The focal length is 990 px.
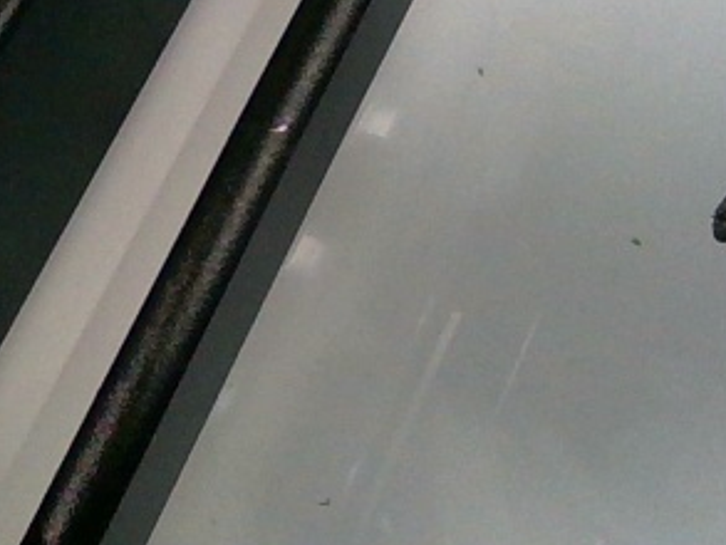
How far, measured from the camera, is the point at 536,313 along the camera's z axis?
0.26 metres

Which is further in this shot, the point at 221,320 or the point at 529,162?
the point at 529,162

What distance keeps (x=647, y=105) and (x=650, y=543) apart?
111 mm

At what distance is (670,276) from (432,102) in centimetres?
7.9

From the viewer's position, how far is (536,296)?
0.26m

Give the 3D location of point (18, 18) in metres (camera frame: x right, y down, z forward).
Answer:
(-0.034, -0.025, 0.092)

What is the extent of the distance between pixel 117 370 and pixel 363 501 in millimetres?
171

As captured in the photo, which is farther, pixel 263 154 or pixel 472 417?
pixel 472 417

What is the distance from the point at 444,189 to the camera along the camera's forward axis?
27.2 centimetres

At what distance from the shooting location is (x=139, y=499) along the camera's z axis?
0.290 feet

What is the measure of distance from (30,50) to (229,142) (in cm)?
2.3

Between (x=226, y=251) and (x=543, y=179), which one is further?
(x=543, y=179)

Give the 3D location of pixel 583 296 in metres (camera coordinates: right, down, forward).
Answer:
(0.055, 0.005, 0.257)

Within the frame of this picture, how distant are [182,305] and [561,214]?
19.1cm

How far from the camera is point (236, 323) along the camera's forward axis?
95 millimetres

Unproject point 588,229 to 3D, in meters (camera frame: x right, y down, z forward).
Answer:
(0.057, -0.012, 0.262)

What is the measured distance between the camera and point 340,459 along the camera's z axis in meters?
0.25

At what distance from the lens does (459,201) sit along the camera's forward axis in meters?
0.27

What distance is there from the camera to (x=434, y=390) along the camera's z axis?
0.838 feet

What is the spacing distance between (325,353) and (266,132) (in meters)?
0.18

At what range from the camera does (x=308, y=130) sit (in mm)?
93
